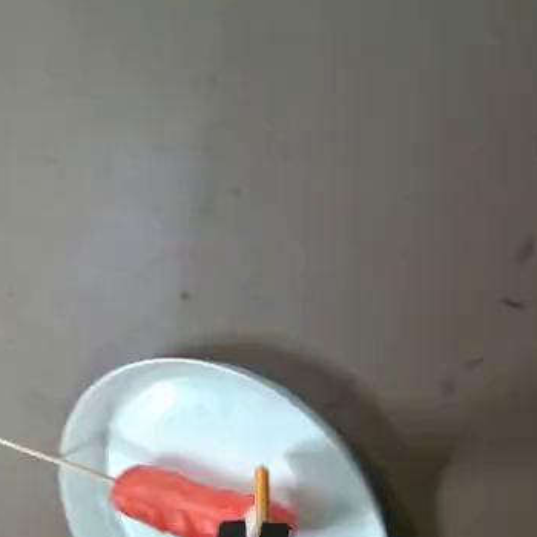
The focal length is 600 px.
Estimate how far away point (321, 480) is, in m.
0.27
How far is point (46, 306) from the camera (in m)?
0.32
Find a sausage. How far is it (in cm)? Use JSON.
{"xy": [187, 504], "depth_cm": 28.2}
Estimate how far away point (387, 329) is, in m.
0.24
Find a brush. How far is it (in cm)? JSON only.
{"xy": [260, 500], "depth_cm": 17.9}
